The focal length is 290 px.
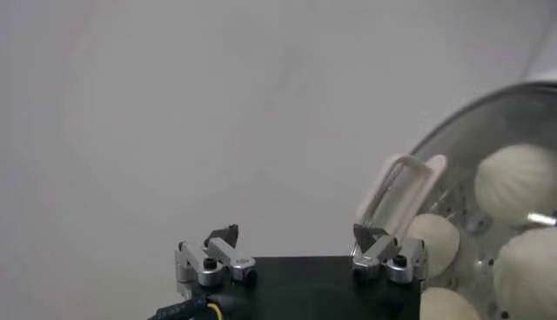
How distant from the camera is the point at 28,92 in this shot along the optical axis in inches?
20.62

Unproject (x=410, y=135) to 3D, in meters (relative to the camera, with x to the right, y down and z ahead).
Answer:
(0.268, -0.057, 0.592)

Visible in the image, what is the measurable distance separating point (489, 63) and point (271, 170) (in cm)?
53.9

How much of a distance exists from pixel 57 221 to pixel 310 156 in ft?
1.59

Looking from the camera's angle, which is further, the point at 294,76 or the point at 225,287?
the point at 294,76

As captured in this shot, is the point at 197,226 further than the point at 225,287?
Yes

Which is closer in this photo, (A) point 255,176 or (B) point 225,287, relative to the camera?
(B) point 225,287

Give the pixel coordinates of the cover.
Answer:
[487, 122]

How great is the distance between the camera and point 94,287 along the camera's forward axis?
518mm

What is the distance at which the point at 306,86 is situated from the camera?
1.894 ft

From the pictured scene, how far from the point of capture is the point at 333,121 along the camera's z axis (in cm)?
57.8

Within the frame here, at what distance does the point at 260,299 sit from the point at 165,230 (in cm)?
44.9

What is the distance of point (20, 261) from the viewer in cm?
50.5

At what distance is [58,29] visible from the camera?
21.14 inches

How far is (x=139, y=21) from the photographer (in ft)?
1.81

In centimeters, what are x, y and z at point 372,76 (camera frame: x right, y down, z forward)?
(19.1, -17.9, 59.5)

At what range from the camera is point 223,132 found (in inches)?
21.77

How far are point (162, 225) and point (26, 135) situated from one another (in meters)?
0.30
